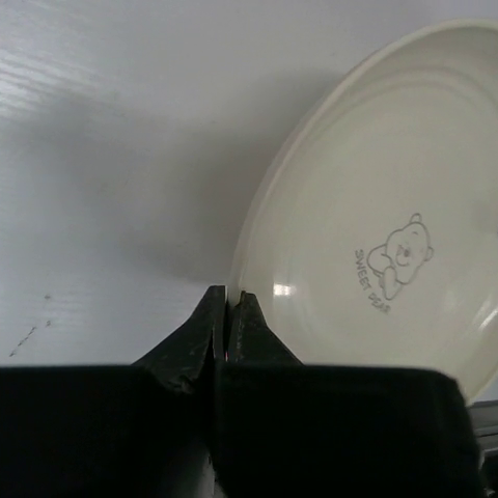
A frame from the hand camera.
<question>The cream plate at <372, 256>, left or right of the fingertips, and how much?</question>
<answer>62 millimetres right</answer>
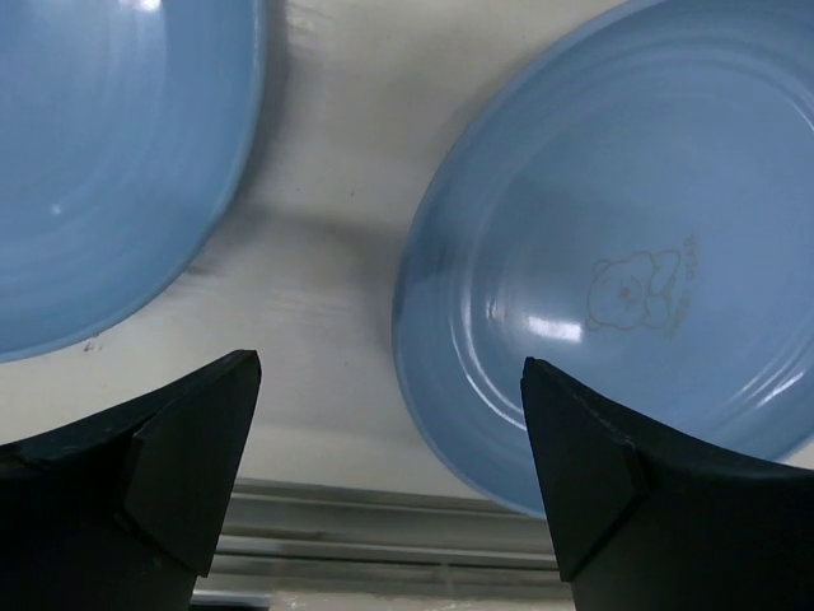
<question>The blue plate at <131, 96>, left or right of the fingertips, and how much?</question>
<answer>73 millimetres left</answer>
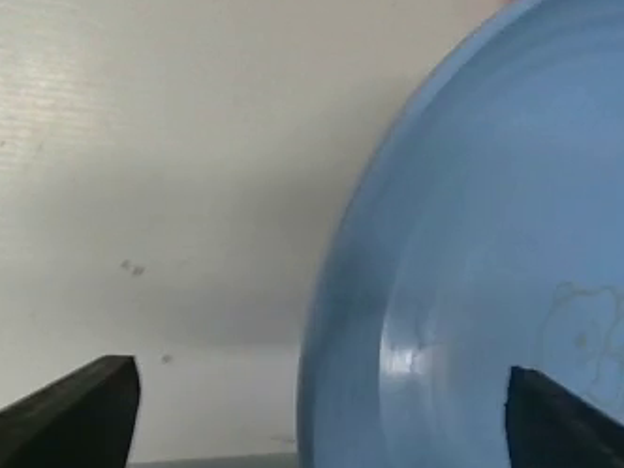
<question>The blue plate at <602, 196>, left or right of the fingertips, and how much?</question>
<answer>74 millimetres right</answer>
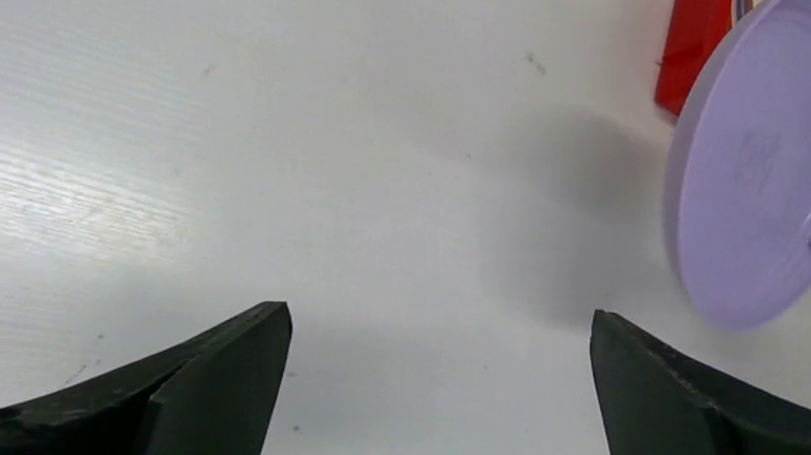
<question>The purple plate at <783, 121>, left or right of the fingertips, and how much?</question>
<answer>199 millimetres right</answer>
